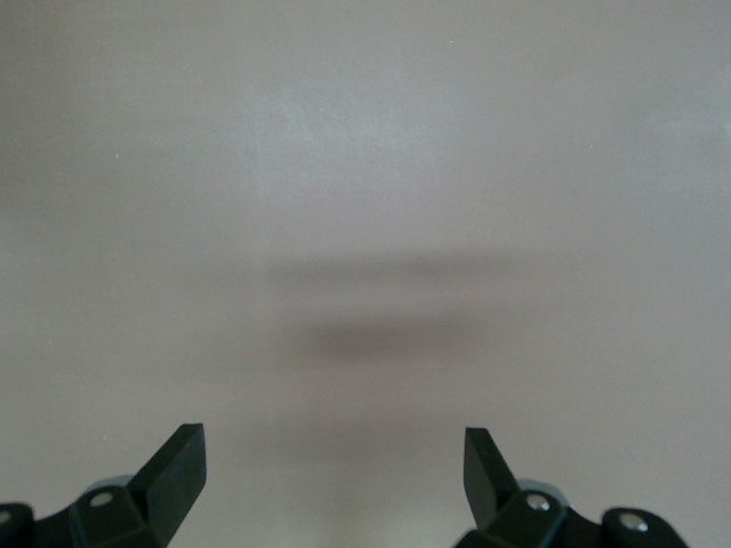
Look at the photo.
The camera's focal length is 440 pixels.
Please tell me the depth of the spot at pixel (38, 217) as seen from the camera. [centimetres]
51 cm
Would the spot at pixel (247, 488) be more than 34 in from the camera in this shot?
No
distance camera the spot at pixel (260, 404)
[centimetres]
55 cm
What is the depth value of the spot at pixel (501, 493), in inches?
4 in
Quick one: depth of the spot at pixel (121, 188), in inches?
20 in
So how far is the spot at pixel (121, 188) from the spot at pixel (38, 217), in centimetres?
11 cm
